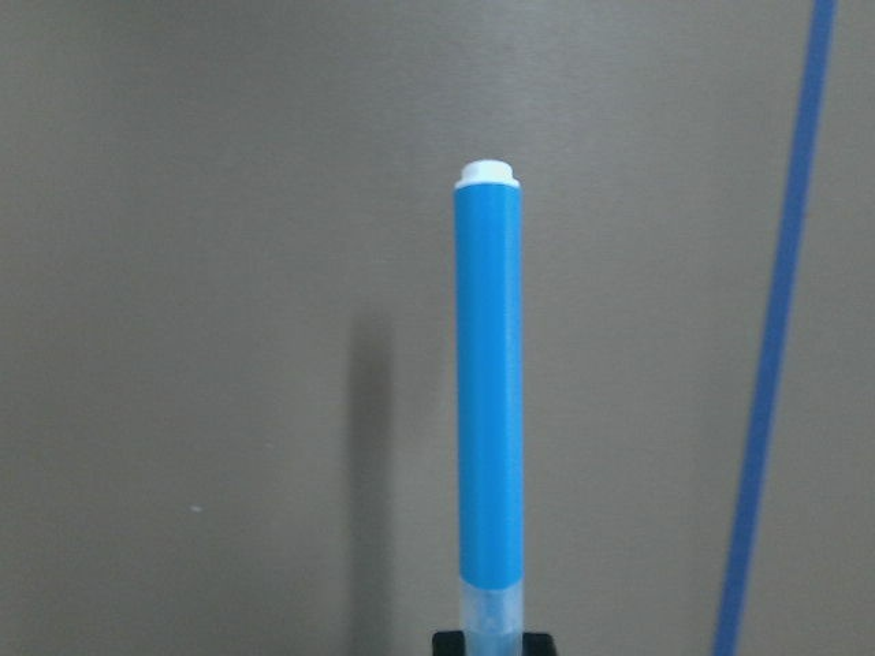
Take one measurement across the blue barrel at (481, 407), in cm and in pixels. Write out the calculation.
Actual size ≈ 1.4 cm
Endpoints: (459, 408), (521, 407)
Size in pixels = √((521 - 459)² + (408 - 407)²) = 62 px
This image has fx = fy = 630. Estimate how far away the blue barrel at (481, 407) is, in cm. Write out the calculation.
Depth = focal length · actual size / size in pixels = 630 · 1.4 / 62 = 14.2 cm
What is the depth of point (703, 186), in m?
0.244
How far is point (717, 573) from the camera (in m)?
0.239
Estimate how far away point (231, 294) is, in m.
0.229
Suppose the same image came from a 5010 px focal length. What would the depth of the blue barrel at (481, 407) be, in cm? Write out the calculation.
Depth = focal length · actual size / size in pixels = 5010 · 1.4 / 62 = 113.1 cm
